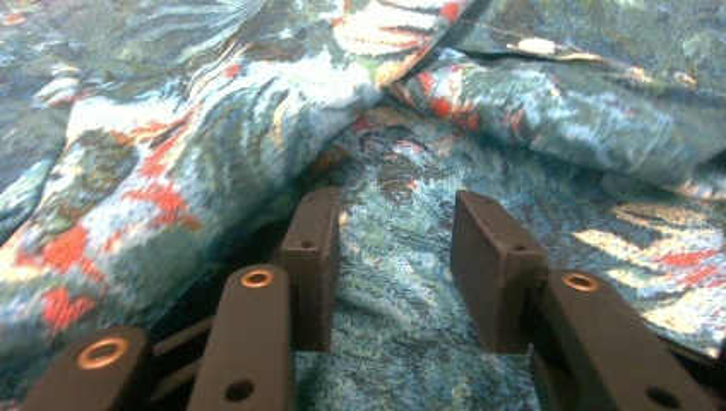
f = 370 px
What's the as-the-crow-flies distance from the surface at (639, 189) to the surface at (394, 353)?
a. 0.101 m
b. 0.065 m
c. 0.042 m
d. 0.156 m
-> a
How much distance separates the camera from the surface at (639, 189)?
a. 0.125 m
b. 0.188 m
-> a
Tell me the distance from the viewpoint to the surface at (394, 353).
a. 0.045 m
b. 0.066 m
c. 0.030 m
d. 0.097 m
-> d
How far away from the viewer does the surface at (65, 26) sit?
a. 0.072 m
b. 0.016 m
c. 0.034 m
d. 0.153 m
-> d
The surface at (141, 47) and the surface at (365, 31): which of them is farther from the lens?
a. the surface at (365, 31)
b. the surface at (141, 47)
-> b
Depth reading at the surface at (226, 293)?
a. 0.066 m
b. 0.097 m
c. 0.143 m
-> a
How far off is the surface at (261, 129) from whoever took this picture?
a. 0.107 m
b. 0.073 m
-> a
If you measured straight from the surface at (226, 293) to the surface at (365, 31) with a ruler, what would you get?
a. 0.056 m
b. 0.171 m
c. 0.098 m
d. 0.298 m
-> c
